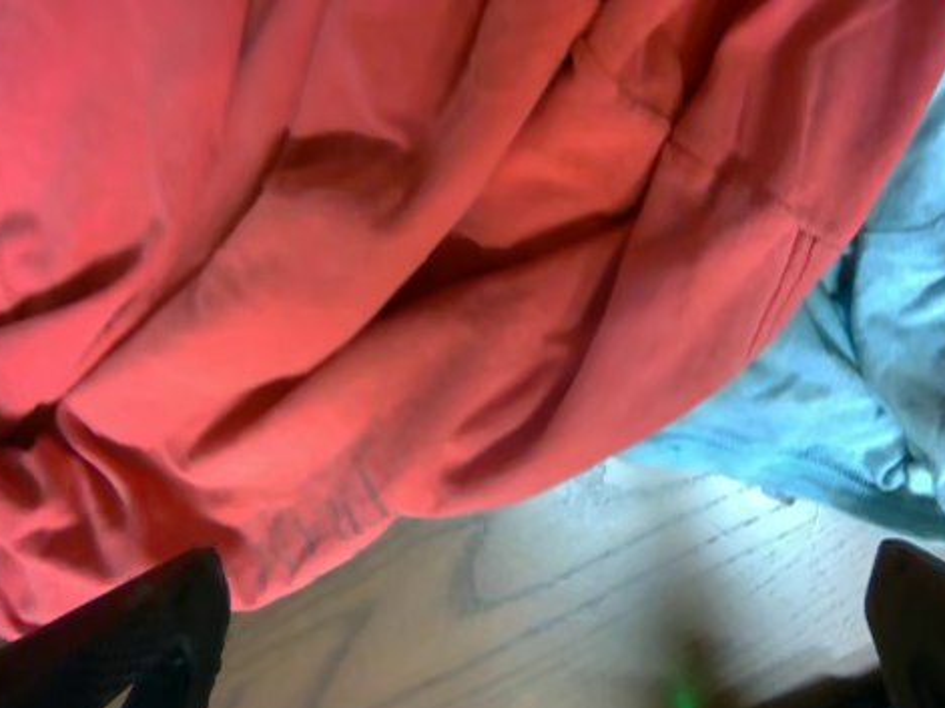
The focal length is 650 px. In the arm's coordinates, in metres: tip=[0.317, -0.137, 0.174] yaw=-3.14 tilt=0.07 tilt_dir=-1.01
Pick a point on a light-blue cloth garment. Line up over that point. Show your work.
Light-blue cloth garment: pixel (843, 424)
Going straight down, the gripper lands at: (559, 310)
Offset right in the picture ≈ 0.120 m
Offset up in the picture ≈ -0.057 m
Picture right, in the arm's axes = (cos(yaw), sin(yaw)) = (cos(-3.14), sin(-3.14)) = (-1.000, -0.002)
Picture up, in the arm's axes = (-sin(yaw), cos(yaw)) = (0.002, -1.000)
Move = offset right · picture right + offset up · picture up = 0.120 · (-1.000, -0.002) + (-0.057) · (0.002, -1.000) = (-0.120, 0.057) m
Goal = tip + move = (0.317, -0.137) + (-0.120, 0.057) = (0.197, -0.080) m
Length of the move = √((-0.120)² + 0.057²) = 0.133 m
Already lined up (within 0.02 m)? 0.133 ≥ 0.02, so no
